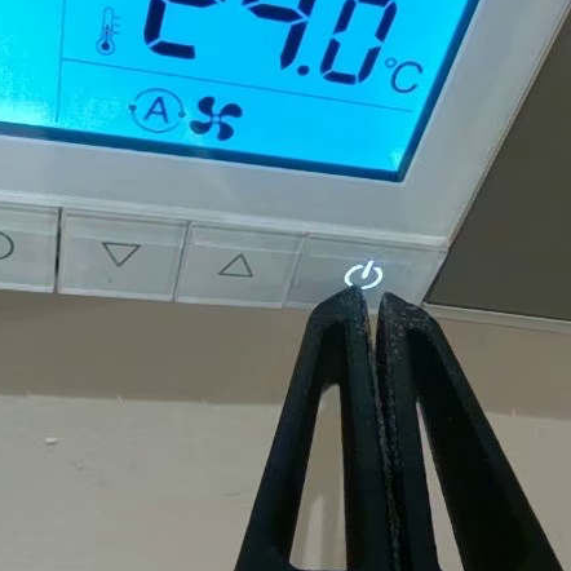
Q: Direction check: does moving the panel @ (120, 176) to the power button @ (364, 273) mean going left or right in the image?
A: right
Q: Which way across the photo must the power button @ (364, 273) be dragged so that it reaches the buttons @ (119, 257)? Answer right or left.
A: left
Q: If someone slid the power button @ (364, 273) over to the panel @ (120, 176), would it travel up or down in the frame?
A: up
